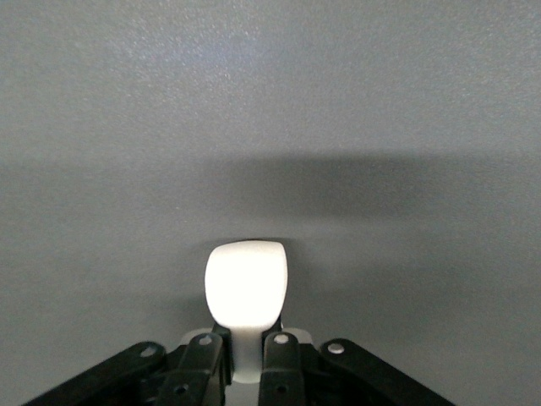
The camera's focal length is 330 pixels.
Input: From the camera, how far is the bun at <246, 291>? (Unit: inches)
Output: About 5.1 inches
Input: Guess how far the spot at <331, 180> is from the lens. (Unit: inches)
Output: About 6.0 inches
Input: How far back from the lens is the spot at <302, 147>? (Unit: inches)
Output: About 5.8 inches
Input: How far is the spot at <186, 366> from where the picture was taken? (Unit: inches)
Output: About 4.1 inches
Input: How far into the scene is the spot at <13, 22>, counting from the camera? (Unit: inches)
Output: About 5.4 inches
